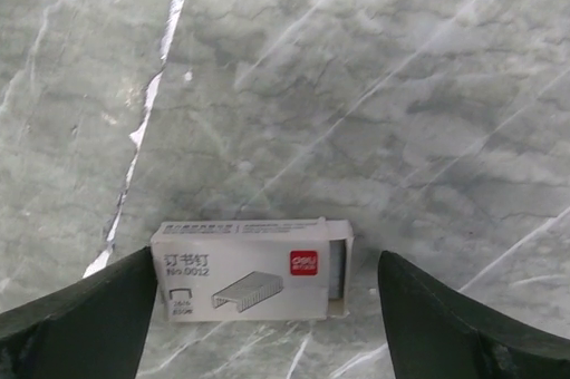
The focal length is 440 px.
width of the white staple box in scene: 3.2 cm
the white staple box len: 6.1 cm
measured depth of the white staple box: 13.4 cm
distance from camera to the table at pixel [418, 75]: 12.7 cm
